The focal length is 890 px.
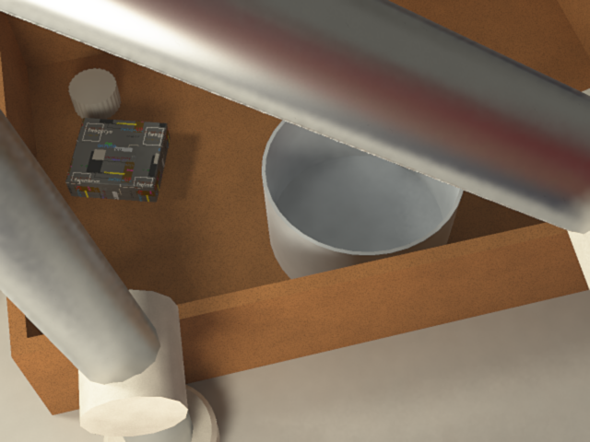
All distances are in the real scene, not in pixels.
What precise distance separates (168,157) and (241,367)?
23.7 cm

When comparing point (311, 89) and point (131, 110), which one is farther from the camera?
point (131, 110)

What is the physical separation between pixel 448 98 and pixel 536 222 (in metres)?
0.557

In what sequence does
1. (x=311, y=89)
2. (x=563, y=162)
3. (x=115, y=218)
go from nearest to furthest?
(x=311, y=89) < (x=563, y=162) < (x=115, y=218)

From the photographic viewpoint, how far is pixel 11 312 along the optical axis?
2.147 ft

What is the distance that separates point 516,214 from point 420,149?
54.9cm

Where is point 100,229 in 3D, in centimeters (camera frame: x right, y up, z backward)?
(-18.1, -0.8, -82.9)

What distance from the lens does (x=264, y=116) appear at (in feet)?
2.948

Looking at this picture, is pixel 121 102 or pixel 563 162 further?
pixel 121 102

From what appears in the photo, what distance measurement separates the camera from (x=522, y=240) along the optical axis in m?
0.681

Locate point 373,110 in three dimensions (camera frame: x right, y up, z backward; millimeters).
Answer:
(26, 36, -295)

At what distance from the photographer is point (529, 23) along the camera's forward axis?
3.157 feet

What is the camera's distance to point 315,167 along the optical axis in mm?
859

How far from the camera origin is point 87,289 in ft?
1.492

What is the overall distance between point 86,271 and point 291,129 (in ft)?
1.228

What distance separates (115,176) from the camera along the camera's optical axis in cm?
83.0

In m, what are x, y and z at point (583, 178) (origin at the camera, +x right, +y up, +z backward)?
(0.106, 0.016, -0.328)

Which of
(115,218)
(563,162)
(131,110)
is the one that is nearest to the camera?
(563,162)

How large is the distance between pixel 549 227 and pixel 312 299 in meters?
0.192

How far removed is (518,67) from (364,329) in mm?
448

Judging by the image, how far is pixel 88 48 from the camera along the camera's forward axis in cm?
93.6

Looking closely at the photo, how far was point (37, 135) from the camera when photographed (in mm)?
889
